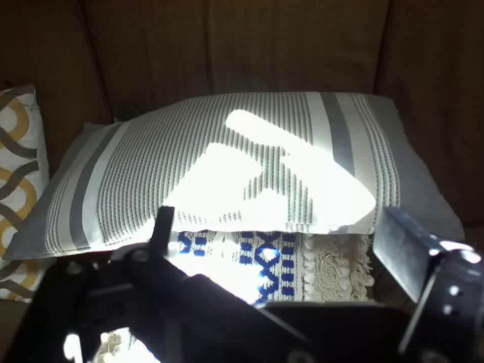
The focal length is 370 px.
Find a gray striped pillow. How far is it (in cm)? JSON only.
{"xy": [291, 162], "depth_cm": 48.0}
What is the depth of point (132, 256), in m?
0.114
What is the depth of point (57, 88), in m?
0.759
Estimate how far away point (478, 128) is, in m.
0.654
